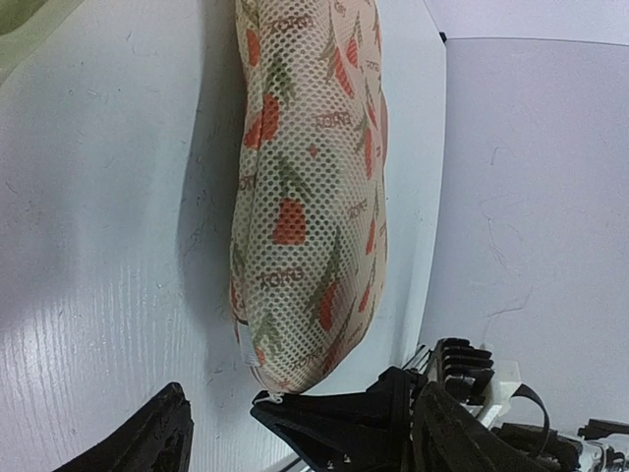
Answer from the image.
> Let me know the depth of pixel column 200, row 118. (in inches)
Around 6.7 in.
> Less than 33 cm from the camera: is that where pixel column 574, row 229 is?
no
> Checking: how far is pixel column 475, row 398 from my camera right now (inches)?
Pixel column 475, row 398 sits about 4.6 in away.
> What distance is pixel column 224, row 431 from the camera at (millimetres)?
Its depth is about 211 mm.
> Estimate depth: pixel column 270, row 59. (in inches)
Pixel column 270, row 59 sits about 5.5 in away.
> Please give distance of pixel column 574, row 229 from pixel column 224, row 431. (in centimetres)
My estimate is 71.1 cm.
